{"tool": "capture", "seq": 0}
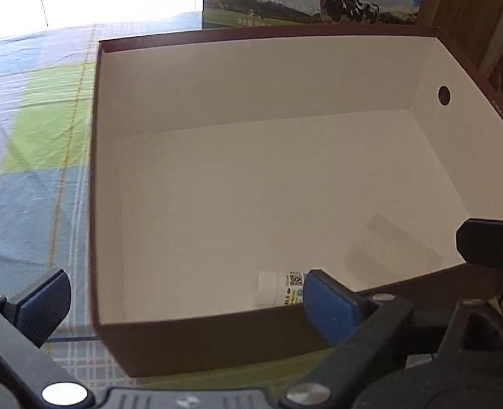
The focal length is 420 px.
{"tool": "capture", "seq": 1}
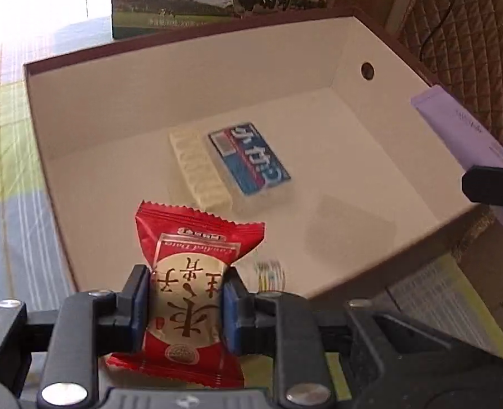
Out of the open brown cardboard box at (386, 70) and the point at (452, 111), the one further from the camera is the open brown cardboard box at (386, 70).
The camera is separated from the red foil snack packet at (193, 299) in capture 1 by 5 inches.
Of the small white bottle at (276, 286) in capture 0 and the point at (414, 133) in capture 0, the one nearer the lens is the small white bottle at (276, 286) in capture 0.
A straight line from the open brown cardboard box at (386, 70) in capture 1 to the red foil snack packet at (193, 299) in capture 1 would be 14 inches long.
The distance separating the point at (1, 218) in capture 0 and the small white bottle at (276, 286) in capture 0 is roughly 10 inches.
